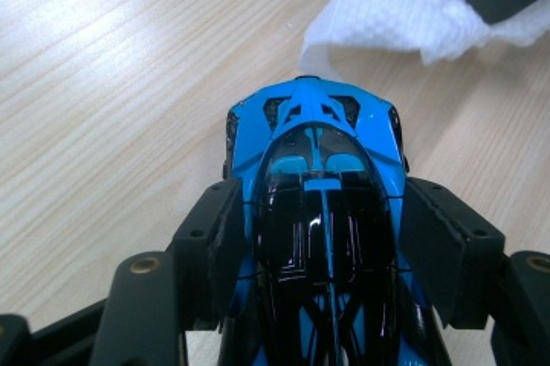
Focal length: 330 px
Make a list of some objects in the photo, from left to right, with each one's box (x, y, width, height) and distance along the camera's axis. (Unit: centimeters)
- black plastic part: [32, 300, 73, 66], 6.6 cm
- black plastic part: [90, 252, 95, 114], 5.6 cm
- black plastic part: [167, 178, 79, 151], 7.5 cm
- black plastic part: [263, 98, 27, 33], 13.3 cm
- black plastic part: [332, 95, 29, 35], 13.2 cm
- black plastic part: [388, 107, 21, 65], 12.9 cm

